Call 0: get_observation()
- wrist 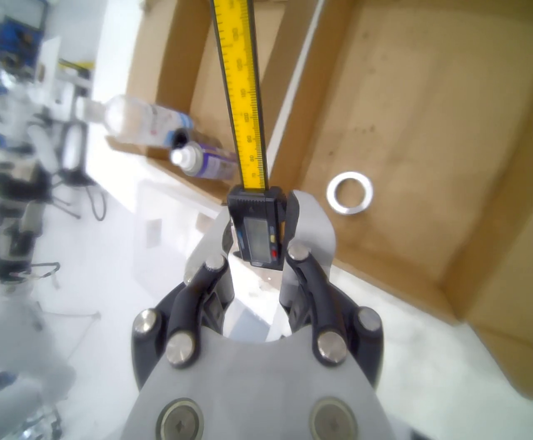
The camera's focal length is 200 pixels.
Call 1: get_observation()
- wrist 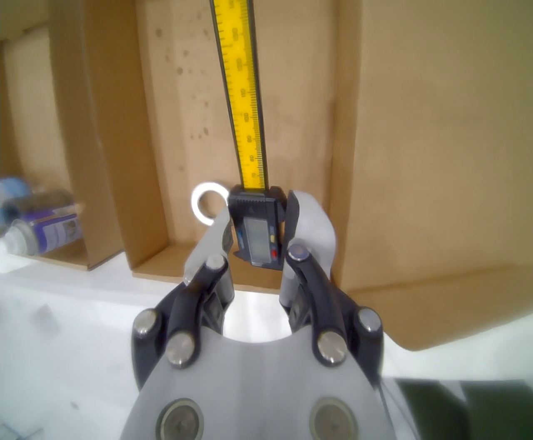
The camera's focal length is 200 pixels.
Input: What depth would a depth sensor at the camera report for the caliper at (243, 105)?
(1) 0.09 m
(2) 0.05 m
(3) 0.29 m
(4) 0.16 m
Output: (1) 0.09 m
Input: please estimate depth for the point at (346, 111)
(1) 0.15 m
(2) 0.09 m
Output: (1) 0.15 m
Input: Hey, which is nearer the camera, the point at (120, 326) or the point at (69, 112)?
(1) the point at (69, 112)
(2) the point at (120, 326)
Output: (1) the point at (69, 112)
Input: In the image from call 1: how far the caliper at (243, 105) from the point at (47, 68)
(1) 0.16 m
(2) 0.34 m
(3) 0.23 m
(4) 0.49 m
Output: (2) 0.34 m
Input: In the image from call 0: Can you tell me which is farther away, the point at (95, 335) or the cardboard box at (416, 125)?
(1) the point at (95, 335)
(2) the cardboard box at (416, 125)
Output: (1) the point at (95, 335)
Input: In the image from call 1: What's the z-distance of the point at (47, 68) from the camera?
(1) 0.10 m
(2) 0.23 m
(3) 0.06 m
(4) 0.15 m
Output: (2) 0.23 m
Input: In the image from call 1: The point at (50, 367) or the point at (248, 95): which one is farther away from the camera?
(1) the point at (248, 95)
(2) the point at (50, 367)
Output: (2) the point at (50, 367)
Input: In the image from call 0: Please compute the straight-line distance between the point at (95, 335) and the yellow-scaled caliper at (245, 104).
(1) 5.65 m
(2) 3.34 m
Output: (2) 3.34 m
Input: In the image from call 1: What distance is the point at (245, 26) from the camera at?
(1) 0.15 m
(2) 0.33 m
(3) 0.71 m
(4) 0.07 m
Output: (4) 0.07 m
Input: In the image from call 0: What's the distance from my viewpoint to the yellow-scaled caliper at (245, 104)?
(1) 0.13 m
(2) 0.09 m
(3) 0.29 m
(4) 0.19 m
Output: (2) 0.09 m
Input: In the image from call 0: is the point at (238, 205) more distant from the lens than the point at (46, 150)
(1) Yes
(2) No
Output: (2) No
